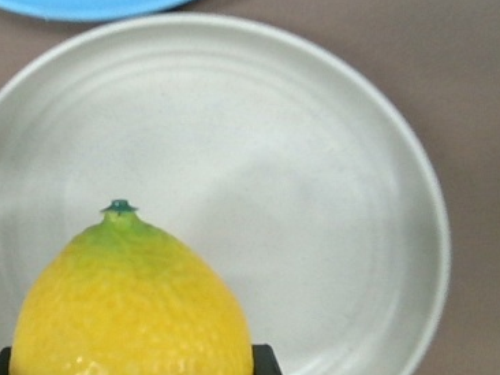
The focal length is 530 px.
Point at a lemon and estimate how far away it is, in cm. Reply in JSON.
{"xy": [131, 371], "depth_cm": 11.3}
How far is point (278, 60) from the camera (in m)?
0.21
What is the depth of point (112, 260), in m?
0.13
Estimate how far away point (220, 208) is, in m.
0.23
